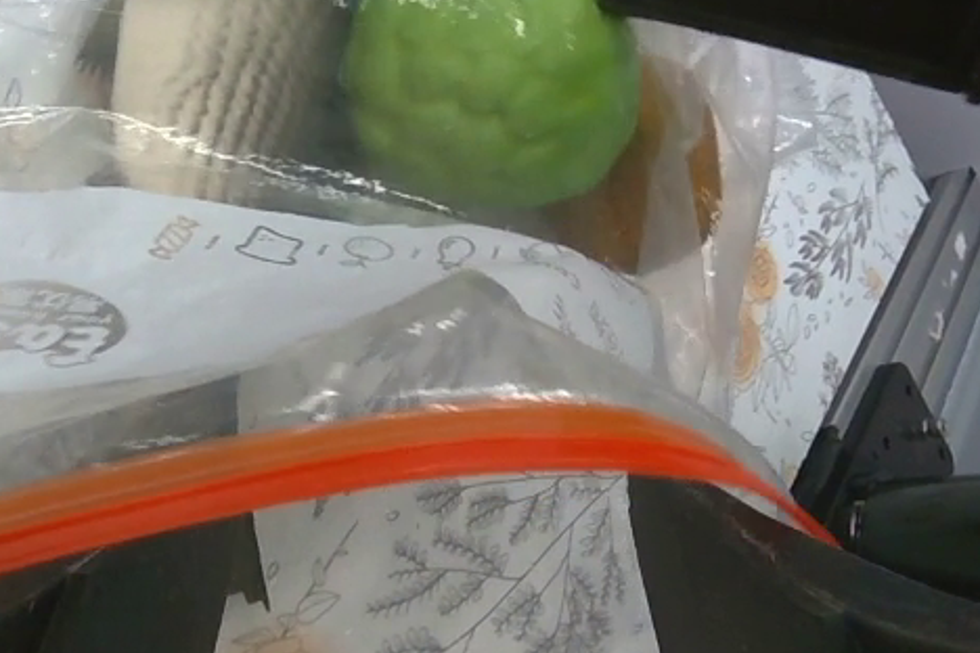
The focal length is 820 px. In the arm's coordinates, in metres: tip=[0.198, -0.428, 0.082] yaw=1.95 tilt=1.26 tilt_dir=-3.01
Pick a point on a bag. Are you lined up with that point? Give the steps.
Bag: at (116, 237)
Where the gripper would land if it went straight down: (434, 468)
Error right in the image ≈ -0.050 m
Error up in the image ≈ 0.047 m
Image right, in the arm's axes = (cos(yaw), sin(yaw)) = (cos(1.95), sin(1.95)) = (-0.370, 0.929)
Image up, in the arm's axes = (-sin(yaw), cos(yaw)) = (-0.929, -0.370)
Move = error right * image right + error up * image up = -0.050 * (-0.370, 0.929) + 0.047 * (-0.929, -0.370) = (-0.025, -0.064) m
Goal = tip + move = (0.198, -0.428) + (-0.025, -0.064) = (0.173, -0.492) m
Length of the move = sqrt((-0.025)^2 + (-0.064)^2) = 0.069 m
Lined up (within 0.02 m)? 0.069 >= 0.02, so no
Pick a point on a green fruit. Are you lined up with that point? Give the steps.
Green fruit: at (493, 80)
Where the gripper would land if it went straight down: (434, 468)
Error right in the image ≈ 0.014 m
Error up in the image ≈ 0.088 m
Image right, in the arm's axes = (cos(yaw), sin(yaw)) = (cos(1.95), sin(1.95)) = (-0.370, 0.929)
Image up, in the arm's axes = (-sin(yaw), cos(yaw)) = (-0.929, -0.370)
Move = error right * image right + error up * image up = 0.014 * (-0.370, 0.929) + 0.088 * (-0.929, -0.370) = (-0.087, -0.020) m
Goal = tip + move = (0.198, -0.428) + (-0.087, -0.020) = (0.111, -0.448) m
Length of the move = sqrt((-0.087)^2 + (-0.020)^2) = 0.089 m
Lined up (within 0.02 m)? 0.089 >= 0.02, so no
